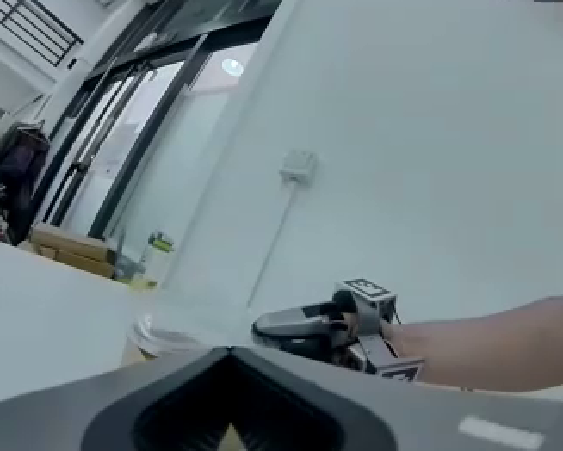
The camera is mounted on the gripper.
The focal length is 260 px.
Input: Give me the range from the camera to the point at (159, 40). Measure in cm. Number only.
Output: 210
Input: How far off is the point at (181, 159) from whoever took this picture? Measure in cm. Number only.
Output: 145
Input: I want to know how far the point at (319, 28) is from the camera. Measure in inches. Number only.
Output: 38
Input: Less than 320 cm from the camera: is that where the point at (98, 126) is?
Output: yes
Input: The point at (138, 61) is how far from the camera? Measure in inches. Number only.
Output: 87
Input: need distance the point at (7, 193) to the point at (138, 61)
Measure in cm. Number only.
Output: 200
